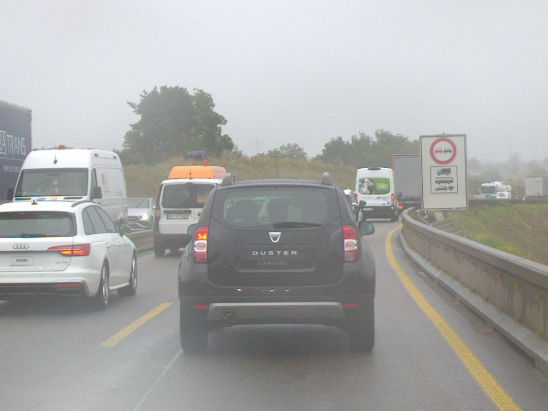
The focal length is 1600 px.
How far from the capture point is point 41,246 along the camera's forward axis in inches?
767

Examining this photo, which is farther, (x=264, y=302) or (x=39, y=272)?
(x=39, y=272)

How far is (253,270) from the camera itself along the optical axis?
13794 millimetres

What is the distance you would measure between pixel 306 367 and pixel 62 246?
20.4 feet

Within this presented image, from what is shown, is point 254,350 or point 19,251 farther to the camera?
point 19,251

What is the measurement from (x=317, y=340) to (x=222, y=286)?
0.96m

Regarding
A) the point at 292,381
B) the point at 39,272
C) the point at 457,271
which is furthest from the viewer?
the point at 457,271

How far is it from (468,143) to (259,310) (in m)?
29.4

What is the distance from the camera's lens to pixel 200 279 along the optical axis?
14121mm

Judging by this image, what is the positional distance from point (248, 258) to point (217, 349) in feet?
2.79

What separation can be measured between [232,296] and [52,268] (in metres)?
5.89

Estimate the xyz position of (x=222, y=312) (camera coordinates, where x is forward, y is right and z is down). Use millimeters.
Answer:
(14023, -447, 931)

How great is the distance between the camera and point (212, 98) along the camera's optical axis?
14.0m

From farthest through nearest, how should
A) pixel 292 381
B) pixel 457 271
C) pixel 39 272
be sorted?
pixel 457 271 > pixel 39 272 > pixel 292 381

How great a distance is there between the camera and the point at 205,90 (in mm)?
14012

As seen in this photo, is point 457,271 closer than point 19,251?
No

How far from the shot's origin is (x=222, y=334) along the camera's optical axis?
14.1m

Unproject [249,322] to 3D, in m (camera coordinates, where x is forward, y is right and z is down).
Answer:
(14.16, -0.22, 1.03)

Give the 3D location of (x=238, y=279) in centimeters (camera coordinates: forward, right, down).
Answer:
(1404, -31, 64)

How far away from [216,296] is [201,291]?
140mm

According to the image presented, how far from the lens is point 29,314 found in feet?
63.6

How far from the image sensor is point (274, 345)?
14.0 meters

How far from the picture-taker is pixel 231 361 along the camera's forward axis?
46.1ft
